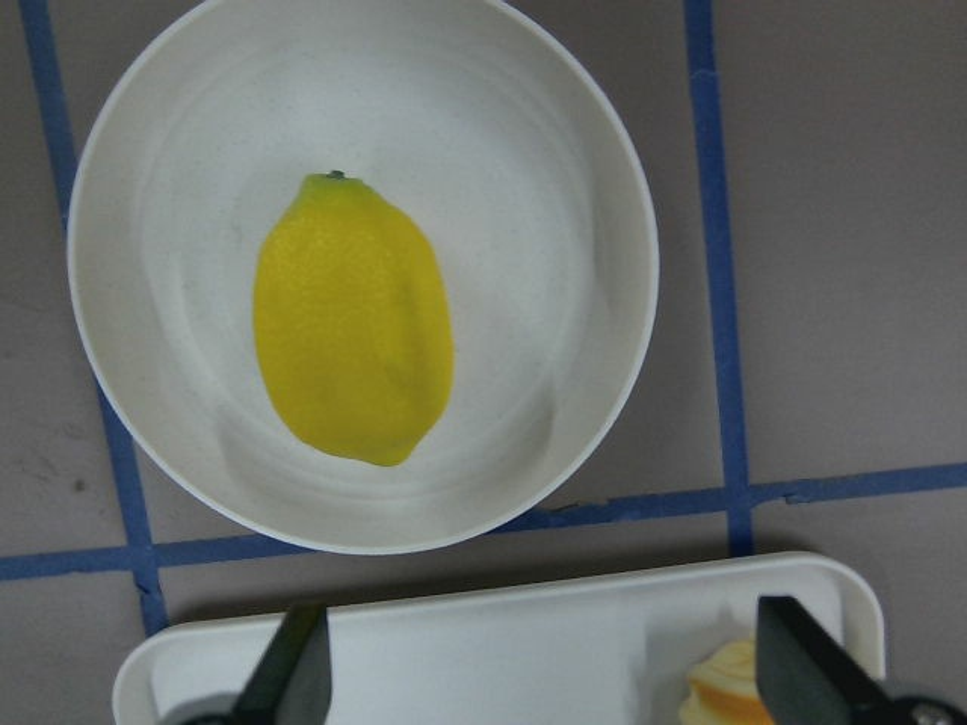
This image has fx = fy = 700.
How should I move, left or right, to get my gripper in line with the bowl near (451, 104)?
left

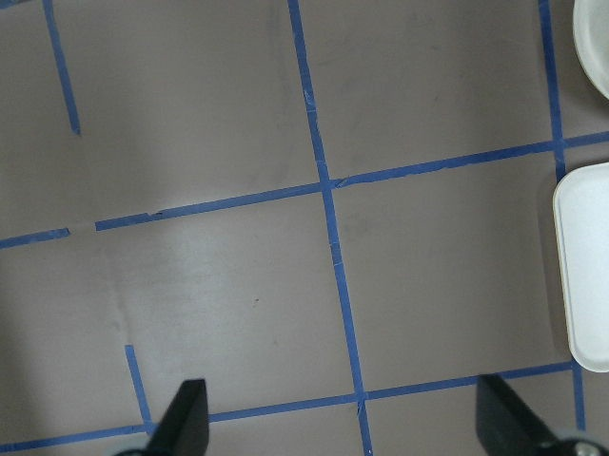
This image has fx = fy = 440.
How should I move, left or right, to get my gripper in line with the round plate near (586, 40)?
right

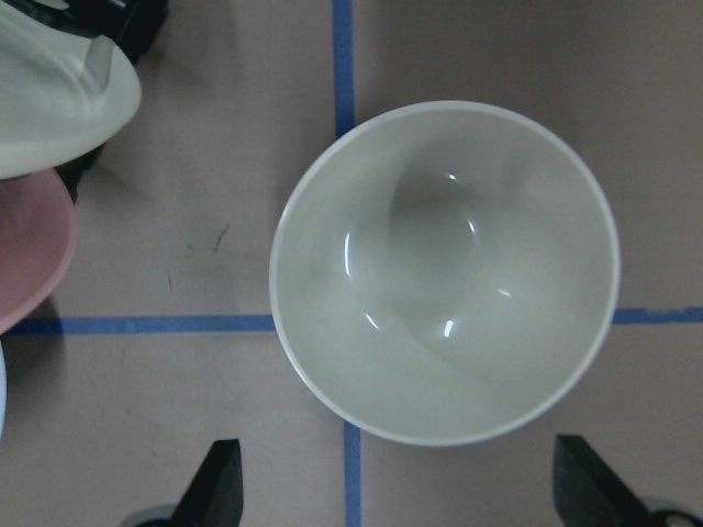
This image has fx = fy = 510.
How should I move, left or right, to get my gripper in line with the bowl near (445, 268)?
right

